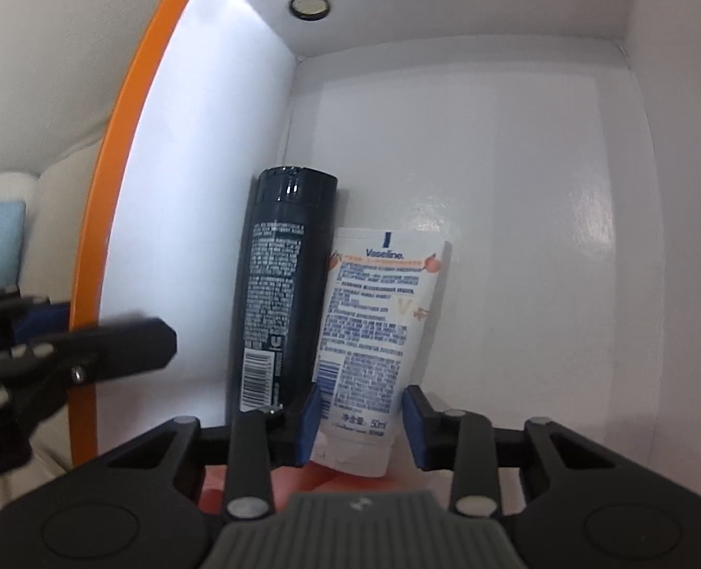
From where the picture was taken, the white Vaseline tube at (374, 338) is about fifteen centimetres away.
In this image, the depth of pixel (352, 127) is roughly nineteen centimetres.
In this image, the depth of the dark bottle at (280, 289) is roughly sixteen centimetres.
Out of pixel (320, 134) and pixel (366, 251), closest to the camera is pixel (366, 251).
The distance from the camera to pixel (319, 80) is twenty centimetres.
